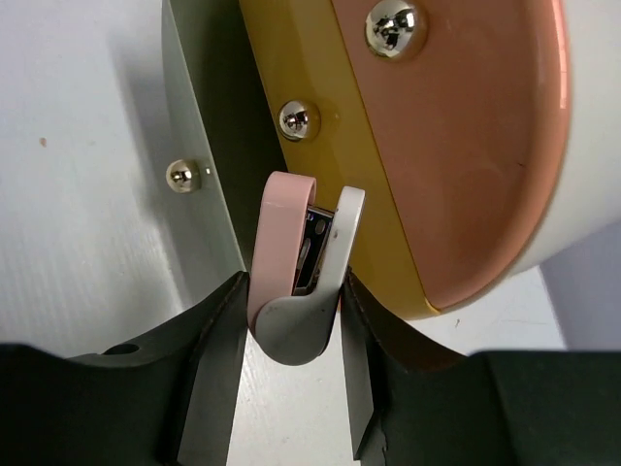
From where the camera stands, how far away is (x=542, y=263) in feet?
1.68

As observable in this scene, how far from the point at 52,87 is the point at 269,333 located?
0.26m

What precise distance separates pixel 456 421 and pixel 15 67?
1.123 feet

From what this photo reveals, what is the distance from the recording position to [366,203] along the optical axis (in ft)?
0.59

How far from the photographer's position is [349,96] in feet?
0.57

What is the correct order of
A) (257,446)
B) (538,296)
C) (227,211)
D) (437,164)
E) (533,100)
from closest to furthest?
(533,100) → (437,164) → (227,211) → (257,446) → (538,296)

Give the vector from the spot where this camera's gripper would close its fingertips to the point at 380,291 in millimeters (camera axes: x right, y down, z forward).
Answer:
(41, 10, 39)

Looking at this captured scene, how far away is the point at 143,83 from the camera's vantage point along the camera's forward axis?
11.81 inches

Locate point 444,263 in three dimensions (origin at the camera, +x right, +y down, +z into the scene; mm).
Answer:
(55, 10, 154)

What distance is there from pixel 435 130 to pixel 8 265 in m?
0.27

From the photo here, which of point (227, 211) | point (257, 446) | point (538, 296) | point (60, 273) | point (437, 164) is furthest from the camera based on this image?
point (538, 296)

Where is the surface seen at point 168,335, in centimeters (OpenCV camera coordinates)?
(-3.2, 2.2, 8.5)

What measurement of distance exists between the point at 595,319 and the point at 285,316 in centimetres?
51.9

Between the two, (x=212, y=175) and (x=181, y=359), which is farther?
(x=212, y=175)

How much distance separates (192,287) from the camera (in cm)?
29.1

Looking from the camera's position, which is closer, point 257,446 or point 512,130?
point 512,130

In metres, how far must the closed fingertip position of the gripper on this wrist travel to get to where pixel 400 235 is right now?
0.05

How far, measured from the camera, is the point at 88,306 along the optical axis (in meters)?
0.26

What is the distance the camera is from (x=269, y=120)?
235 mm

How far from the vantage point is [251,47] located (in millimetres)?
235

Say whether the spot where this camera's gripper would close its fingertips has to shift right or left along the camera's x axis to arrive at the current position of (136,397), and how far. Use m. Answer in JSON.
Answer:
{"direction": "left", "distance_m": 0.018}

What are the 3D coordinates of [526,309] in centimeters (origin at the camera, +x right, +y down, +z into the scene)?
(27.3, 8.9, 47.7)

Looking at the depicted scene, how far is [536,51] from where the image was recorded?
0.11 m

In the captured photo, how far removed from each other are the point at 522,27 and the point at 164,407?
5.20 inches

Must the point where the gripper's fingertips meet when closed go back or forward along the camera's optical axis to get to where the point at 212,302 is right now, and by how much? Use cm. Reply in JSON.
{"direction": "back", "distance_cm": 4.0}

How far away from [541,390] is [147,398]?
50mm

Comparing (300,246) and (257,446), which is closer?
(300,246)
